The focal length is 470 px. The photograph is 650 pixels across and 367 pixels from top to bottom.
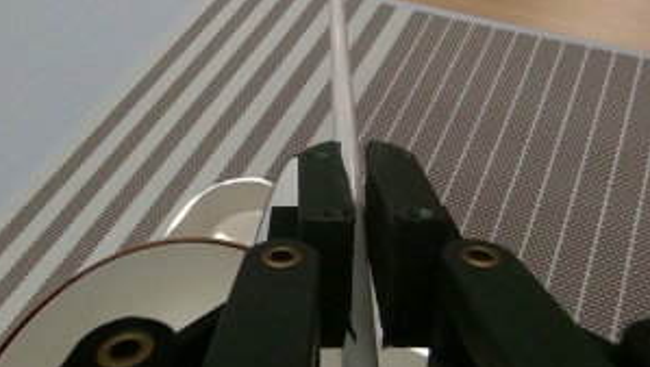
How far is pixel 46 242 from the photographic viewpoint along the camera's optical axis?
0.24 meters

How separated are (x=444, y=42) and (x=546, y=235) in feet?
0.42

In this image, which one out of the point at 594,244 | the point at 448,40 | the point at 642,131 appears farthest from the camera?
the point at 448,40

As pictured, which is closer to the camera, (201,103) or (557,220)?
(557,220)

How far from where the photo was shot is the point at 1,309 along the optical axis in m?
0.22

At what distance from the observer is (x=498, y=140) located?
0.23 m

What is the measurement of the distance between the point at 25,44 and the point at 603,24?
394 mm

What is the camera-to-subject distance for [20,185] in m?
0.26

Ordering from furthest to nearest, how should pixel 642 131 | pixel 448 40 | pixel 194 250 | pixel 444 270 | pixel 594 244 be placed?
pixel 448 40
pixel 642 131
pixel 594 244
pixel 194 250
pixel 444 270

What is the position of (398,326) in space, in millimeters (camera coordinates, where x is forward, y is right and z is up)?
(80, 12, -24)

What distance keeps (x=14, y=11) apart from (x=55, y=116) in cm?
14.0

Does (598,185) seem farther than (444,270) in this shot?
Yes

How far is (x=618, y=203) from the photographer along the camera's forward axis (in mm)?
209

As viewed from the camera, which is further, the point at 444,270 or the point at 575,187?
the point at 575,187

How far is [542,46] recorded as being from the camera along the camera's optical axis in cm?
26.2

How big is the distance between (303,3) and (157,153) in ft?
0.46

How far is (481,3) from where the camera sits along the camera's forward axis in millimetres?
317

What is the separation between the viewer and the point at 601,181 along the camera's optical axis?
216 millimetres

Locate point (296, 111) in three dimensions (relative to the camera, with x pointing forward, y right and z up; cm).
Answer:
(26.1, -1.6, 4.0)

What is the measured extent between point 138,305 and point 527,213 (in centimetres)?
16.3

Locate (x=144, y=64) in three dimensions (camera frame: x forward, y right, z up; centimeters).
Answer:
(30.1, -11.8, 7.8)

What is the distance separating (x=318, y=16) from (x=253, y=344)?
0.910 ft

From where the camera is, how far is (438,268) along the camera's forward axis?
0.245 ft
